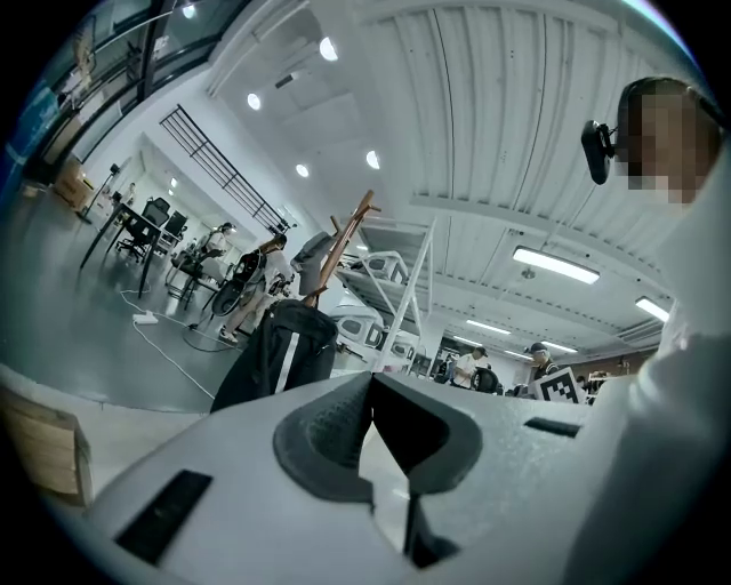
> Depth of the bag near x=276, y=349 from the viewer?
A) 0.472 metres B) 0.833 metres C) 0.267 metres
A) 0.472 metres
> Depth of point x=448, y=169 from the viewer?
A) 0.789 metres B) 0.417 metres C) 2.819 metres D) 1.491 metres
D) 1.491 metres
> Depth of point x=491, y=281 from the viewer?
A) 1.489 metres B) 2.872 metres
B) 2.872 metres
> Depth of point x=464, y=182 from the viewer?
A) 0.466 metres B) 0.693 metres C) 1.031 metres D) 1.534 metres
D) 1.534 metres
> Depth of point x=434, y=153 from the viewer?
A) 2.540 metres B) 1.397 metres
B) 1.397 metres
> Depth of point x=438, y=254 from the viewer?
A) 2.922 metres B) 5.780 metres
A) 2.922 metres
